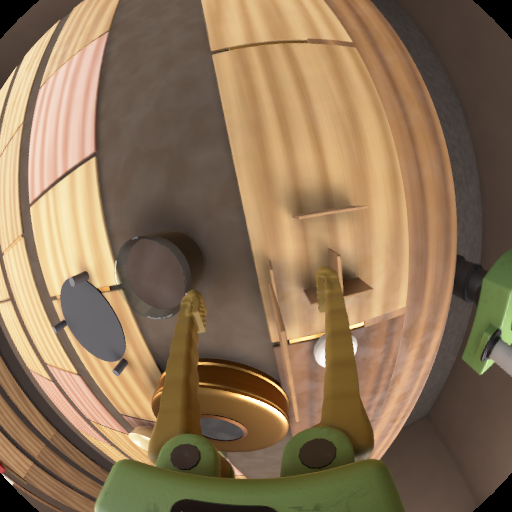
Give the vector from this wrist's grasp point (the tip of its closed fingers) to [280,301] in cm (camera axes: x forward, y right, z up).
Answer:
(9.1, 3.0, -3.0)

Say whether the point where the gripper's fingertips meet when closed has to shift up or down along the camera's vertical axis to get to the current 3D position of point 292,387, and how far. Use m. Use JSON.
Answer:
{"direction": "down", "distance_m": 0.053}

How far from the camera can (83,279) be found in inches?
9.78

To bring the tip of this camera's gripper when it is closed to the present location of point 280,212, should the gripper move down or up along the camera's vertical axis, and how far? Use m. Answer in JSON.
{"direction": "up", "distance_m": 0.083}

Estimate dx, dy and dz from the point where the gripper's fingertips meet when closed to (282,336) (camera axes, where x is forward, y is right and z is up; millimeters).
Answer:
(-71, 11, -11)

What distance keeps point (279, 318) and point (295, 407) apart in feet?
0.241

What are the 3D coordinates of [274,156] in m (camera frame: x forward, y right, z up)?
(0.221, 0.022, 0.119)

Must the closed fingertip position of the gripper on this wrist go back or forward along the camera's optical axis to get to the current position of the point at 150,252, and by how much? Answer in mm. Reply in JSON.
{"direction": "forward", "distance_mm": 27}

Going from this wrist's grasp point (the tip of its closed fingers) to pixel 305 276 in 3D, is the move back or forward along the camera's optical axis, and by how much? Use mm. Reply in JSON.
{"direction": "forward", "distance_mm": 83}

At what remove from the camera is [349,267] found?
25.0 cm

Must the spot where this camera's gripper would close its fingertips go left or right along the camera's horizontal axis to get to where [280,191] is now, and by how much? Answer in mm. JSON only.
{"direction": "right", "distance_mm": 26}

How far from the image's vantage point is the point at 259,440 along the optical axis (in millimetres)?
273

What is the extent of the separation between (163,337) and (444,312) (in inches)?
20.76

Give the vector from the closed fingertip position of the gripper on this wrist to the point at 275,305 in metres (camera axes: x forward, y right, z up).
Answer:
(-0.042, 0.010, -0.002)

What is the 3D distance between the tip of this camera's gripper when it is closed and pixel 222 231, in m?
0.110

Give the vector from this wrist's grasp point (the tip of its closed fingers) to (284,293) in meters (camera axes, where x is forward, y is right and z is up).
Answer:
(0.089, 0.034, -0.018)

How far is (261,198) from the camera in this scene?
0.233 metres

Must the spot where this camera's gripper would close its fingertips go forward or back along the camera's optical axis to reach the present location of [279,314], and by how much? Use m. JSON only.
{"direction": "back", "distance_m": 0.054}

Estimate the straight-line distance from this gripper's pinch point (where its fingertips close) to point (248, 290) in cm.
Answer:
9.8
